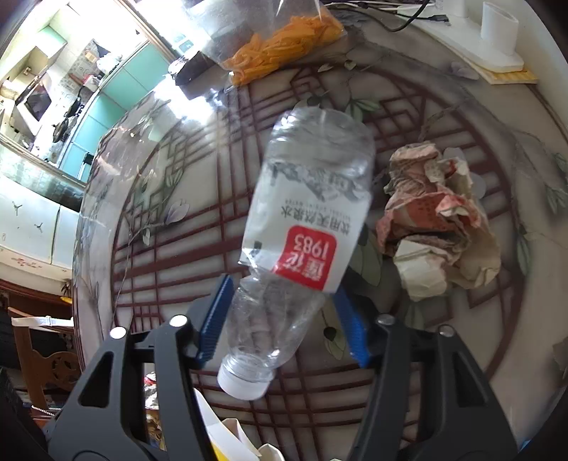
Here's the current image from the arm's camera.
Okay, the spot at pixel column 217, row 144 versus the spot at pixel column 278, row 287: which one's closer to the camera?
spot at pixel column 278, row 287
Kindly provide the distance between the spot at pixel column 208, row 300 and the spot at pixel column 217, row 144. (Unit: cm) Round it. Leave out the unit.
17
Let me know the depth of the spot at pixel column 208, row 300. (Unit: cm) Round it. Leave out the unit.
9
Does the spot at pixel column 403, row 140 fall at a range of less than 7.4 cm from the camera? Yes or no?
no
How far from the spot at pixel column 247, row 80 is the spot at pixel column 403, row 140 in cm? Round it. Leave out the unit.
19
Would you say the spot at pixel column 247, row 80 lies more than 10 cm from where the camera is? Yes or no?
yes
From where this photo was taken, how far away is the spot at pixel column 102, row 167 in cm? Round it. Leave out the unit.
35
If I'm looking through this camera, how far away is the spot at pixel column 119, row 257 in cm? Round it. Leave out the unit.
22
